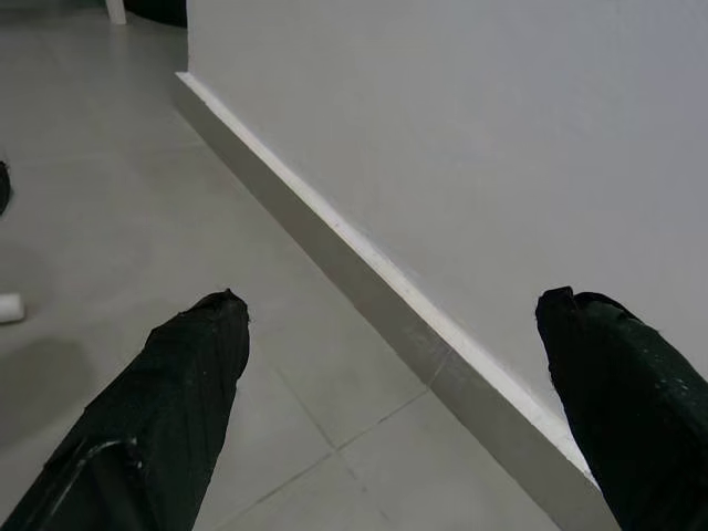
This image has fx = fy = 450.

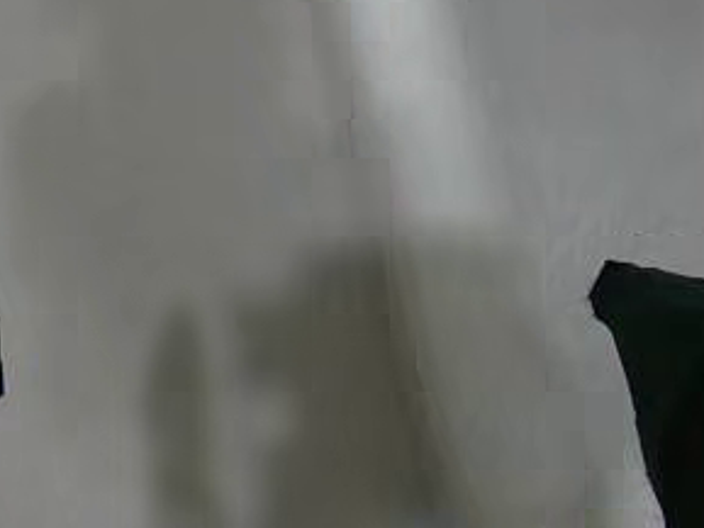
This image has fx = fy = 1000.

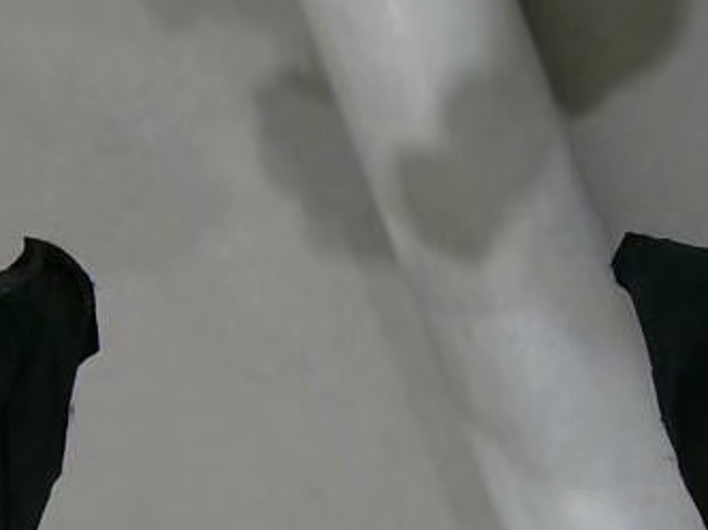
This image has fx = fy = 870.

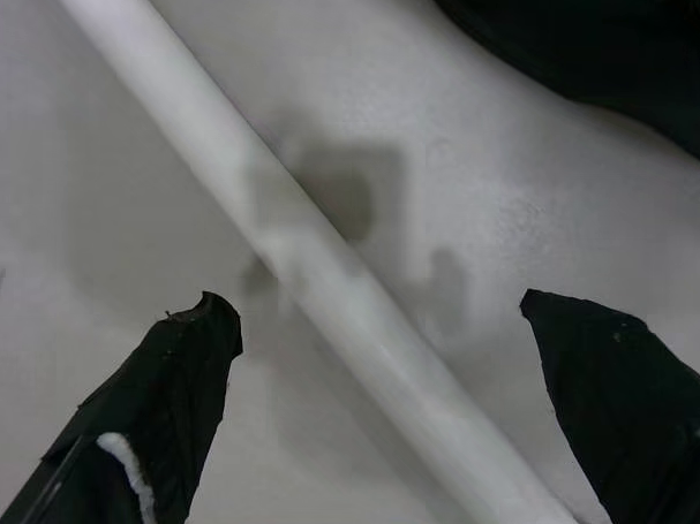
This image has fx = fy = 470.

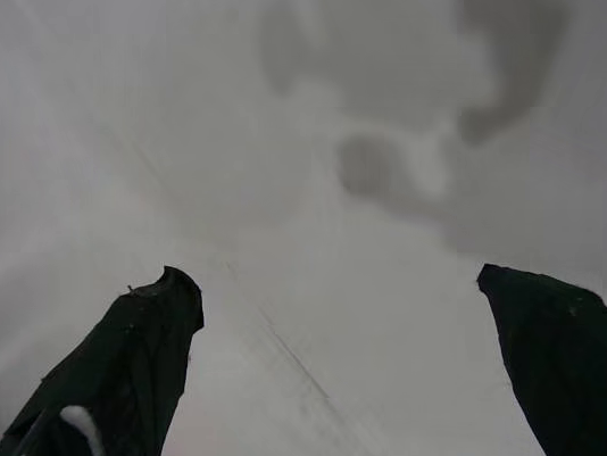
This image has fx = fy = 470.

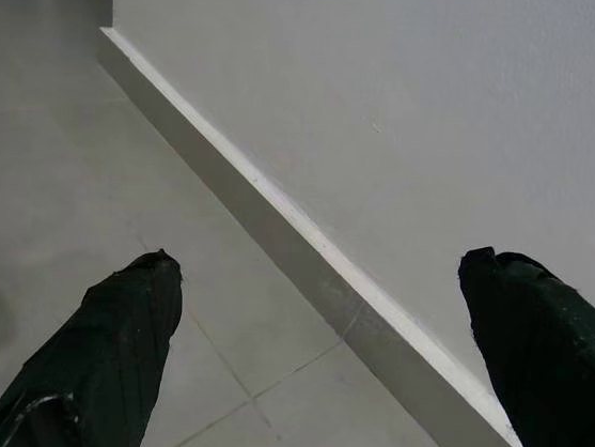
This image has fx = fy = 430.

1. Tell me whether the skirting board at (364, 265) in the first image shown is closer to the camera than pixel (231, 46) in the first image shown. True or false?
true
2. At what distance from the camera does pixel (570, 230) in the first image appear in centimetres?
The depth is 42.9 centimeters.
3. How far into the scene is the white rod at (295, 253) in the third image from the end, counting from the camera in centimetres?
Roughly 15.3 centimeters.
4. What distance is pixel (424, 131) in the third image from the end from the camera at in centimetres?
The depth is 16.7 centimeters.
